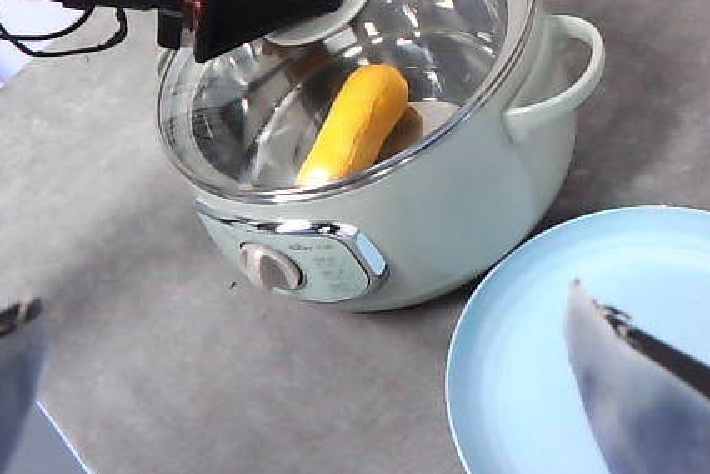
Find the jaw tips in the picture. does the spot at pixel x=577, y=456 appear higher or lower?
lower
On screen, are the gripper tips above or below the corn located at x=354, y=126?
below
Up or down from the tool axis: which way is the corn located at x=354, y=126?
down
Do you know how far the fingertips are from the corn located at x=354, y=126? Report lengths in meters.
0.327 meters
